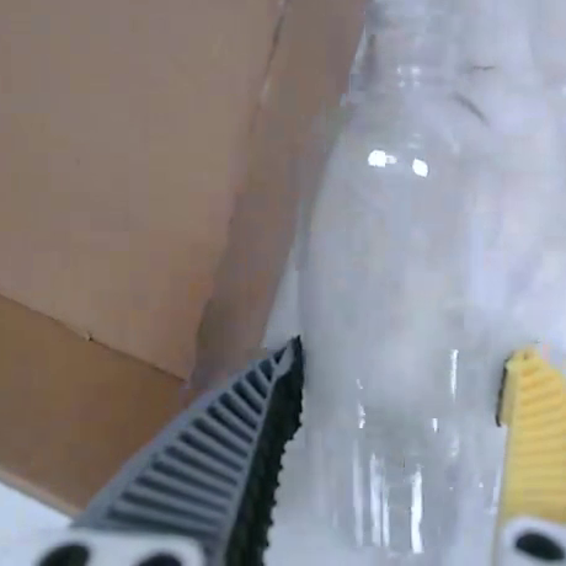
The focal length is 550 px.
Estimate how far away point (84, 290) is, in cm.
18.2
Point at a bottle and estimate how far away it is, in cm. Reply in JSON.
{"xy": [385, 261], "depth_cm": 14.6}
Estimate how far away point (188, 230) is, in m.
0.166
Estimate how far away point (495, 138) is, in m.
0.131
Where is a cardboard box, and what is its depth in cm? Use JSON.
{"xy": [166, 197], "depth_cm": 16.4}
